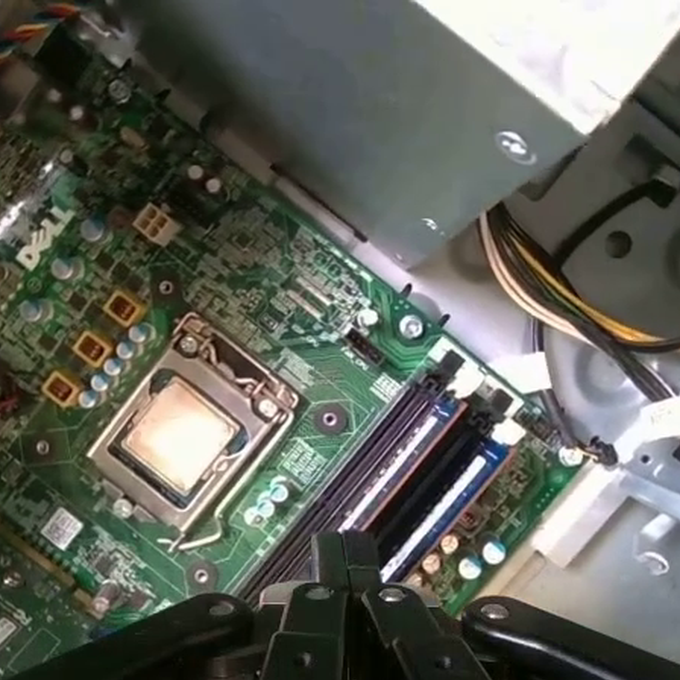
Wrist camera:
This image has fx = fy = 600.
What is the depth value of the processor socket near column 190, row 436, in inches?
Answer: It's 8.3 in away.
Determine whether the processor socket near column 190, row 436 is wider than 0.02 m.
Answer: yep
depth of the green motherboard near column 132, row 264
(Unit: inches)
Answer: Maybe 8.4 in.
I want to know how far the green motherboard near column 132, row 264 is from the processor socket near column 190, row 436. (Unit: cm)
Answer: Just about 6.5 cm.
